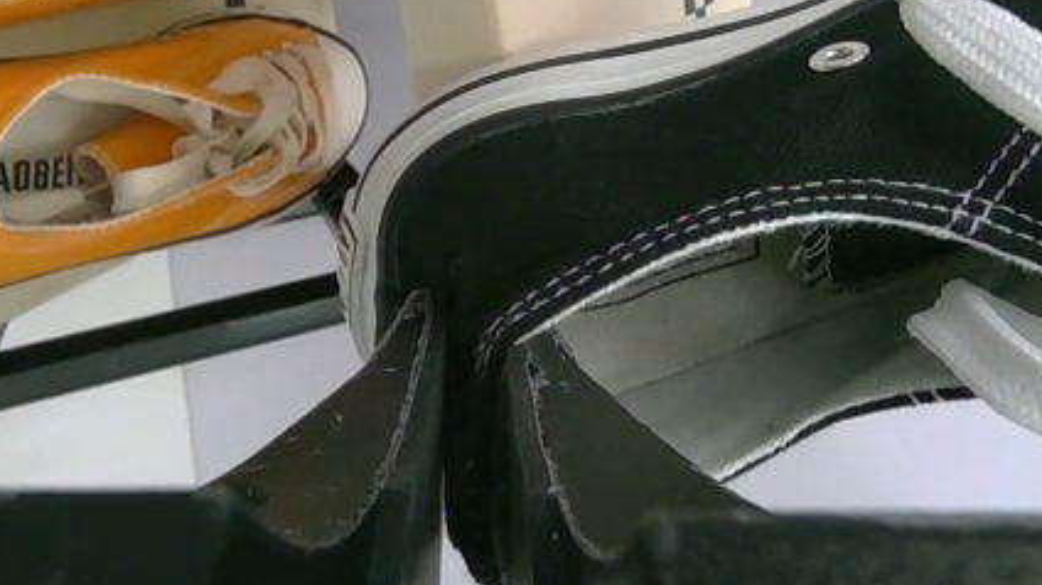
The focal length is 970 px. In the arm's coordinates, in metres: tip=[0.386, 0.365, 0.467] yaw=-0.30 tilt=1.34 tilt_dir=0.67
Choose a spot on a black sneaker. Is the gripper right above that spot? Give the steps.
Black sneaker: pixel (699, 190)
Spot straight below the gripper: (477, 300)
Offset right in the picture: about -0.005 m (as if seen from straight overhead; perspective puts the point's pixel right of the landing spot)
Offset up in the picture: about 0.017 m
Picture right, in the arm's axes = (cos(yaw), sin(yaw)) = (cos(-0.30), sin(-0.30)) = (0.955, -0.296)
Picture up, in the arm's axes = (-sin(yaw), cos(yaw)) = (0.296, 0.955)
Move = offset right * picture right + offset up * picture up = -0.005 * (0.955, -0.296) + 0.017 * (0.296, 0.955) = (0.000, 0.018) m
New position = tip + move = (0.386, 0.365) + (0.000, 0.018) = (0.386, 0.383) m
Length of the move = sqrt(0.000^2 + 0.018^2) = 0.018 m
Lined up (within 0.02 m)? 0.018 < 0.02, so yes
